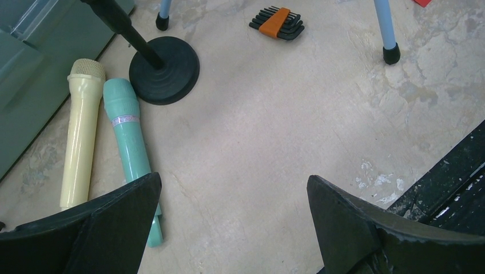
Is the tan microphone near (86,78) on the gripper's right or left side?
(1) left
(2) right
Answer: 1
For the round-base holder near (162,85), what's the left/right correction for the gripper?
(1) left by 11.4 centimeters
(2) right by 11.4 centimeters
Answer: 1
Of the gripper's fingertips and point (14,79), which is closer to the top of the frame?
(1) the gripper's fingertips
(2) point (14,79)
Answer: 2
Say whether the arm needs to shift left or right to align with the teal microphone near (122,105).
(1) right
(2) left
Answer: 2
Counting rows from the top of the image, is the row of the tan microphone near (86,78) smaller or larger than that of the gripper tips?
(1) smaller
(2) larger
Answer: 1
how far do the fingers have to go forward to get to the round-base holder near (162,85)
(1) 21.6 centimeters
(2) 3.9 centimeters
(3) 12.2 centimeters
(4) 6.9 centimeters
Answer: 1
